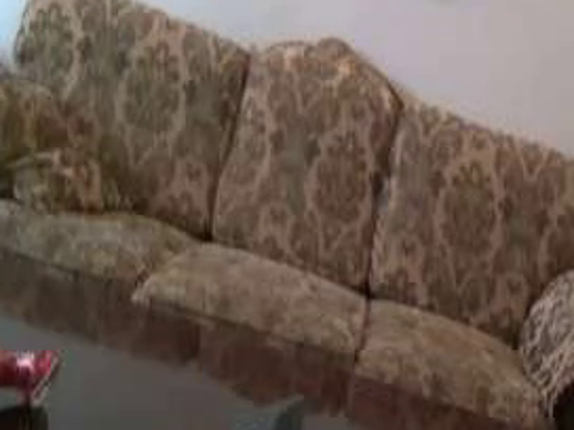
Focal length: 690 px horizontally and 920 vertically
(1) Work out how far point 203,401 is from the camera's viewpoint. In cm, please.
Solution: approx. 110.6cm
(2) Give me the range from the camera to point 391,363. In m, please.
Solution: approx. 1.727m
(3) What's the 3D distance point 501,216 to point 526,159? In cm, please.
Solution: approx. 18.0cm
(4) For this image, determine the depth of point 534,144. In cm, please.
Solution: approx. 228.7cm
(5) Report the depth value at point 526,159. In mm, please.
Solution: approx. 2240mm
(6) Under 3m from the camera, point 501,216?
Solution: yes
